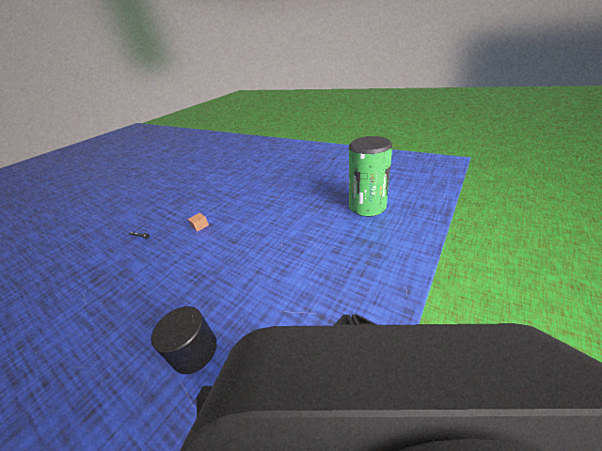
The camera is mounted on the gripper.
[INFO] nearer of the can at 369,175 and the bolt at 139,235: the can
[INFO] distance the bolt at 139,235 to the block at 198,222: 11 centimeters
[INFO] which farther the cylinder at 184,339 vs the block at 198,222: the block
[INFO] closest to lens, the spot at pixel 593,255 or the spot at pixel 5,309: the spot at pixel 5,309
